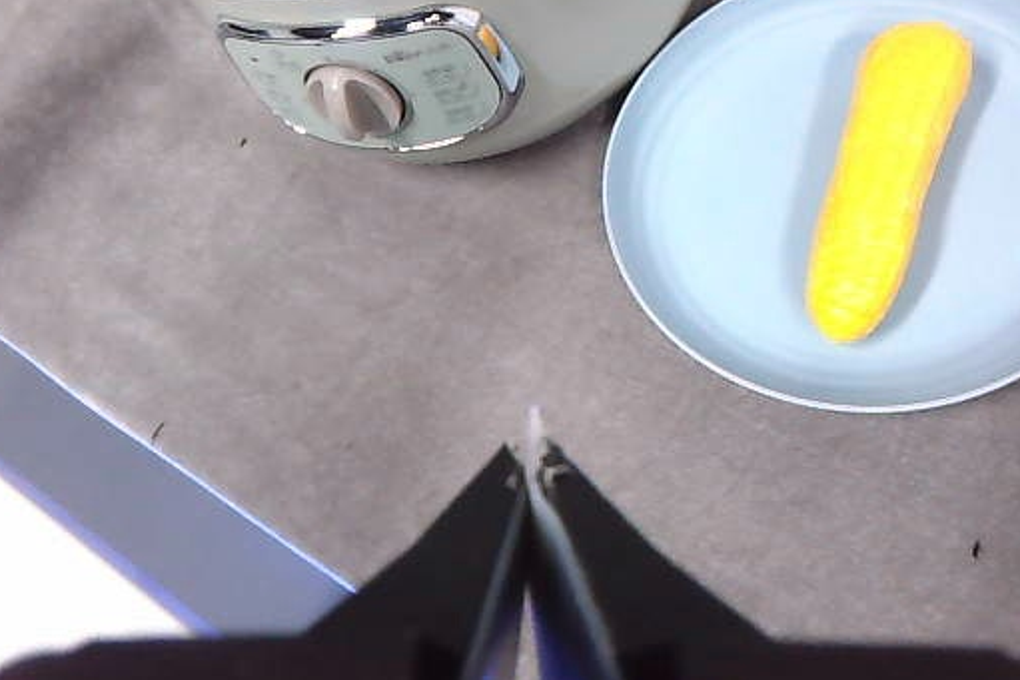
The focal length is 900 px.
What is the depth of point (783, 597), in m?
0.320
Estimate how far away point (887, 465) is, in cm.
32.7
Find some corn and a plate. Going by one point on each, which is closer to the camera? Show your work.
Corn: pixel (893, 174), depth ≈ 33.0 cm
Plate: pixel (715, 196), depth ≈ 38.4 cm
Compare the depths: 33.0 < 38.4
Closer to the camera: corn
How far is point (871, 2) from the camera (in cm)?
39.1
